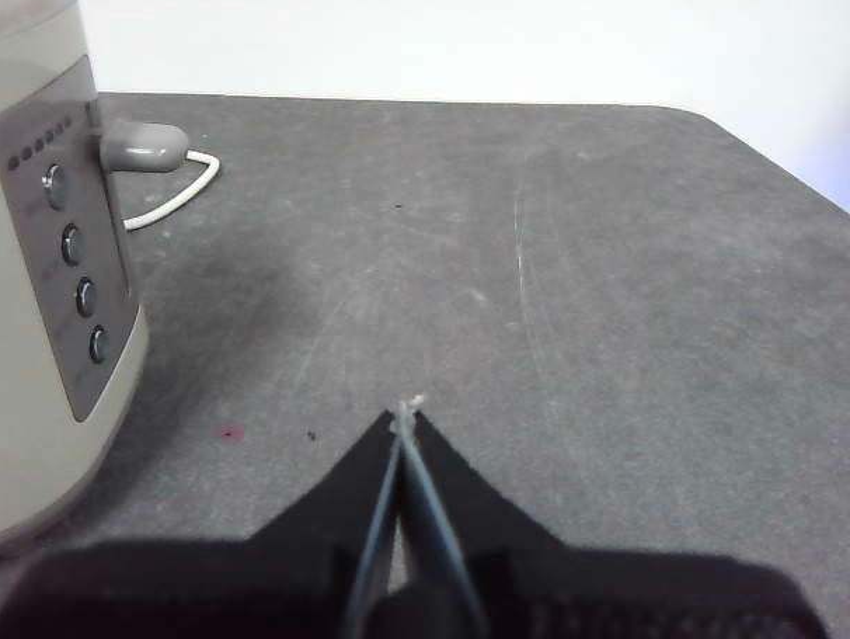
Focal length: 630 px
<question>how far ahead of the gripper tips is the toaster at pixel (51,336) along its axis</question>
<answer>Looks like 6.7 centimeters.</answer>
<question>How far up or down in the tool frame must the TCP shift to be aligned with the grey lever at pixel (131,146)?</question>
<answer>It's 4.2 centimeters up in the gripper's frame.</answer>
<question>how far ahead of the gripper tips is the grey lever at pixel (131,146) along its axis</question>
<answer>Looks like 11.2 centimeters.</answer>
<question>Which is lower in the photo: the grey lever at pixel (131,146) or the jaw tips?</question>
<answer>In the photo, the jaw tips appear lower than the grey lever at pixel (131,146).</answer>
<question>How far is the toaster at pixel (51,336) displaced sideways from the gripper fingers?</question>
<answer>My estimate is 11.3 centimeters left.</answer>
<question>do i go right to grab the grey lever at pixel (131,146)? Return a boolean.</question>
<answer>False</answer>
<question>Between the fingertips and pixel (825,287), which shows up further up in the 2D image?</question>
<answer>In the 2D image, pixel (825,287) appears further up.</answer>
